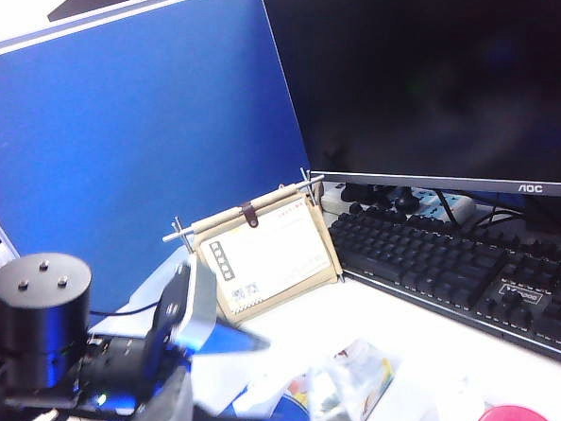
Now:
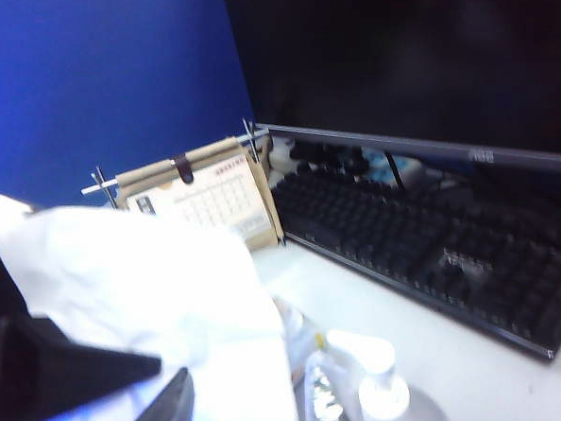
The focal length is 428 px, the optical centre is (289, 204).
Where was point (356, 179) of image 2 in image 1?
[408, 216]
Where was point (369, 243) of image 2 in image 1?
[428, 276]
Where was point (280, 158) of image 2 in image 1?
[331, 200]
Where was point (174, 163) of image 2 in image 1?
[241, 210]
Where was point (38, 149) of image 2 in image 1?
[120, 205]
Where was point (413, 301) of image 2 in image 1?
[475, 330]
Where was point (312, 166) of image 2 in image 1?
[363, 206]
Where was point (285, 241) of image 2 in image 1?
[344, 277]
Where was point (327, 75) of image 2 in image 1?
[377, 124]
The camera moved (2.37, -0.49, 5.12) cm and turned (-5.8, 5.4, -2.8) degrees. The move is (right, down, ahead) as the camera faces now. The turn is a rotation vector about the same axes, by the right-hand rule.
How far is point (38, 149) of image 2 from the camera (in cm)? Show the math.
Match in image 1: (120, 205)
Lens distortion: small
With the camera's turn undone = (120, 205) rotated by (5.8, -5.4, 2.8) degrees = (71, 151)
Disparity in x = 71 - 38 = 33 px
Pixels from centre = 71 - 289 = -218 px
Depth = (focal length × move right - pixels from centre × move ahead) / disparity = (428 × 2.37 - (-218) × 5.12) / 33 = (1014.36 - (-1116.16)) / 33 = 2130.52 / 33 = 64.6 cm
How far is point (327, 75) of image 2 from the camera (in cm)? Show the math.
Match in image 1: (377, 124)
Lens distortion: small
With the camera's turn undone = (377, 124) rotated by (5.8, -5.4, 2.8) degrees = (342, 83)
Disparity in x = 342 - 327 = 15 px
Pixels from centre = 342 - 289 = 53 px
Depth = (focal length × move right - pixels from centre × move ahead) / disparity = (428 × 2.37 - 53 × 5.12) / 15 = (1014.36 - 271.36) / 15 = 743 / 15 = 49.5 cm
